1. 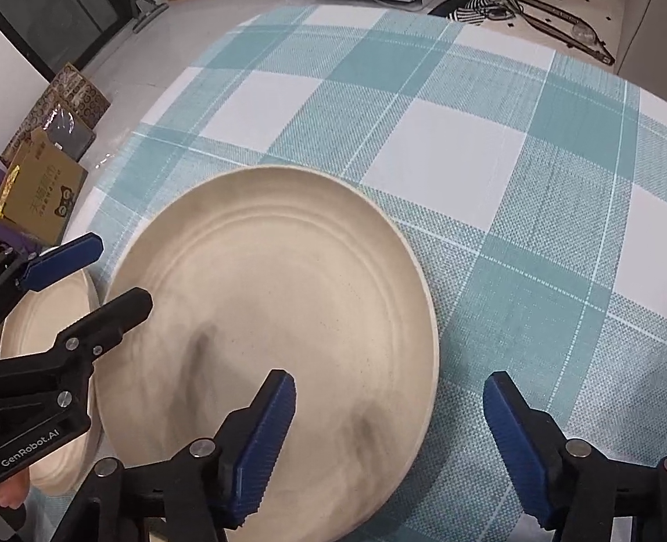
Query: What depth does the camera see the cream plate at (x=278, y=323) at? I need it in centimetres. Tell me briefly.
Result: Depth: 18.4 cm.
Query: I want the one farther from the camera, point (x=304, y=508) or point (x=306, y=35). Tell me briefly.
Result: That would be point (x=306, y=35).
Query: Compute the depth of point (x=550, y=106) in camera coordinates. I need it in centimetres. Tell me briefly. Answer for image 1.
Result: Roughly 18.5 cm.
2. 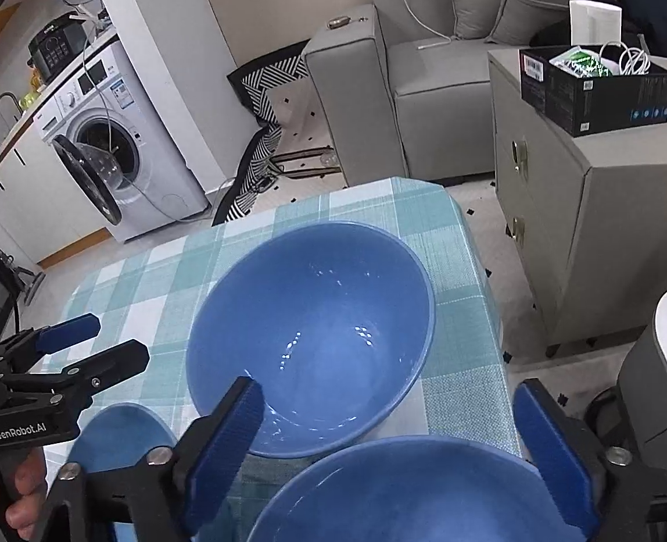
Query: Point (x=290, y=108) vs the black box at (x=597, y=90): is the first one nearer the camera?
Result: No
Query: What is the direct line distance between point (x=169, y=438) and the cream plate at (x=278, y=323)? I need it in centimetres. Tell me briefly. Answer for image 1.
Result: Around 9.8 cm.
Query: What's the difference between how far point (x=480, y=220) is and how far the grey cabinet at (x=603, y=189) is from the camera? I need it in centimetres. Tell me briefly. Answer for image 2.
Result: Looks like 63.7 cm.
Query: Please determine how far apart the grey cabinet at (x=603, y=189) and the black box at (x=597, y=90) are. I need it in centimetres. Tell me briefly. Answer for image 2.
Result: approx 11.0 cm
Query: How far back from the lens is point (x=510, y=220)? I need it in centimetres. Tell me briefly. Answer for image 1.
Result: Approximately 16.8 cm.
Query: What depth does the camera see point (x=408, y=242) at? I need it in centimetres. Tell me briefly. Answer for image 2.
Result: Looks like 34.4 cm.
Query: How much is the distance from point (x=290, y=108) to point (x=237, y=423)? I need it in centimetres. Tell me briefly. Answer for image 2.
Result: Best guess: 177.5 cm.
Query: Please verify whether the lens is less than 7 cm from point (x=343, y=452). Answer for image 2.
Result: No
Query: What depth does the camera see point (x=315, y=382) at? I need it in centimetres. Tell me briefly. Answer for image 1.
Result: Depth: 16.8 cm.
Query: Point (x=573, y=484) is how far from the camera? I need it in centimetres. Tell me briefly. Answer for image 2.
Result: About 5.7 cm.
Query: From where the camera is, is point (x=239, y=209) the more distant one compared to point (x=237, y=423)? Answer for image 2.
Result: Yes
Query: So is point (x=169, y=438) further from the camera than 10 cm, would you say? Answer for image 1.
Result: Yes
